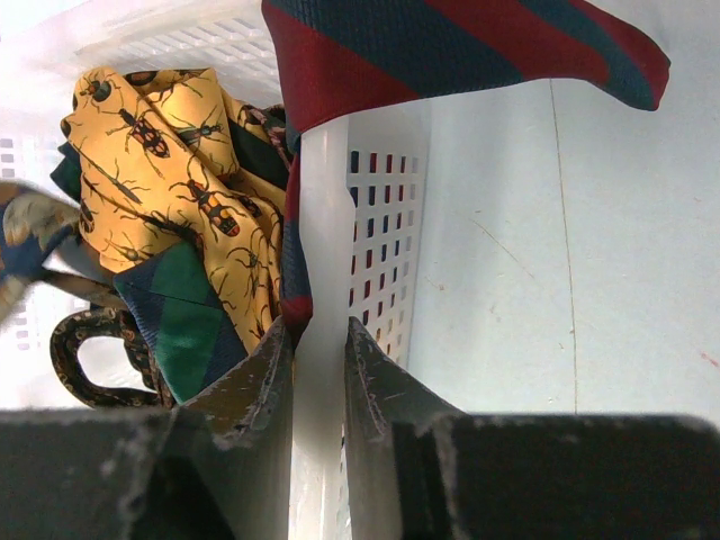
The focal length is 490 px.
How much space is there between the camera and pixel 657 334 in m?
0.17

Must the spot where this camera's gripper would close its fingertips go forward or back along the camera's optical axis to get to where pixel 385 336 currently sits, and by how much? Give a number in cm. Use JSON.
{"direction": "forward", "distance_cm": 4.0}

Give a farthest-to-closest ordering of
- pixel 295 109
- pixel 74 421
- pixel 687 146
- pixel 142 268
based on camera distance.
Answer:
1. pixel 142 268
2. pixel 687 146
3. pixel 295 109
4. pixel 74 421

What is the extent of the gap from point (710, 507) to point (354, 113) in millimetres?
109

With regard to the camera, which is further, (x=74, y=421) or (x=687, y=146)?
(x=687, y=146)

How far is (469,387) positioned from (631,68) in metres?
0.13

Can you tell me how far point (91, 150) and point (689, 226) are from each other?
0.722ft

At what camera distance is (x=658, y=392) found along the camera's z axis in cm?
16.9

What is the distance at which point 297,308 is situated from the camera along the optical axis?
0.402 ft

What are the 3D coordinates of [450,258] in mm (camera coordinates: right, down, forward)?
(38, -5, 213)

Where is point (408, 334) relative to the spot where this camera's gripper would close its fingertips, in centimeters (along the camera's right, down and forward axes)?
(3.5, 1.2, 7.6)

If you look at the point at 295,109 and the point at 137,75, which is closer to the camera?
the point at 295,109

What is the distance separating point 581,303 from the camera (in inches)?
7.13

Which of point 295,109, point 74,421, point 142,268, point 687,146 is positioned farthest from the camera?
point 142,268

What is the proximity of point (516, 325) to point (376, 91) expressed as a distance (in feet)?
0.40

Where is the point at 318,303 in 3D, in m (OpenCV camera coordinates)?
(-0.011, 0.008, 0.122)

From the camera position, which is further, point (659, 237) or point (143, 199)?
point (143, 199)

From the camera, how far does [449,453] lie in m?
0.03

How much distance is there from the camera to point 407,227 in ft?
0.65

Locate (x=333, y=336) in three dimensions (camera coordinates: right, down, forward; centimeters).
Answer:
(-0.7, 1.7, 12.4)

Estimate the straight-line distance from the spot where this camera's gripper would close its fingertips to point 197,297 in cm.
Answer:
6.2

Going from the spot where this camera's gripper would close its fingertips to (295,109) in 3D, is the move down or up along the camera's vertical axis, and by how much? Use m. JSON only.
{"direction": "up", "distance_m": 0.057}

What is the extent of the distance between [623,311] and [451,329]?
68 mm

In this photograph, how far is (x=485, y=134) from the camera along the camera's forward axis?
0.643ft

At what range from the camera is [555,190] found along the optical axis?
182 millimetres

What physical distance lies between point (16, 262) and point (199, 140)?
0.11m

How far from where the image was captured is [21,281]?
215mm
